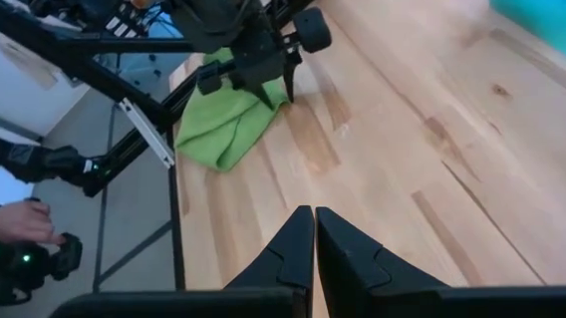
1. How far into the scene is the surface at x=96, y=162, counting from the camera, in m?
The surface at x=96, y=162 sits about 0.745 m away.
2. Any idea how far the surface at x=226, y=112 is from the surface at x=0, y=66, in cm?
387.8 cm or so.
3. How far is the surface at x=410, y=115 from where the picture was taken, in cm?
36.2 cm.
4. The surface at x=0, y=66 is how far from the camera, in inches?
Close to 127.6 in.
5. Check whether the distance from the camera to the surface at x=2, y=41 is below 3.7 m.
Yes.
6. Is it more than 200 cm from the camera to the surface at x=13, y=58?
Yes.
